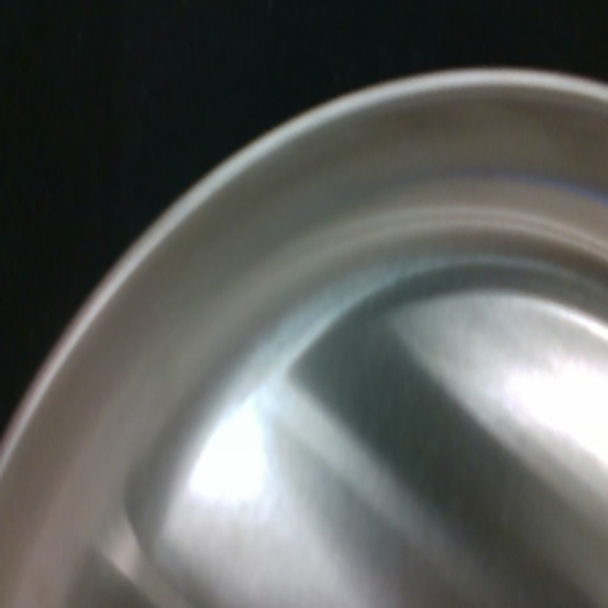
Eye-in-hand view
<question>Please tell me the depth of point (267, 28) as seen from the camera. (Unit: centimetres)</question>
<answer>10.9 centimeters.</answer>
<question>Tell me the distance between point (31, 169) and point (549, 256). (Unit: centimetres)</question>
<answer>8.3 centimeters.</answer>
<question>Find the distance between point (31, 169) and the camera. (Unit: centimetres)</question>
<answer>10.8 centimeters.</answer>
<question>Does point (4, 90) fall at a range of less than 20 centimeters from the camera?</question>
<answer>Yes.</answer>
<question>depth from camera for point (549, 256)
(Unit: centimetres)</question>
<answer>10.5 centimeters.</answer>
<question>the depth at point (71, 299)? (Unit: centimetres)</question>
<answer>10.7 centimeters.</answer>
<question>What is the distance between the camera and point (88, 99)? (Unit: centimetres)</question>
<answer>10.8 centimeters.</answer>
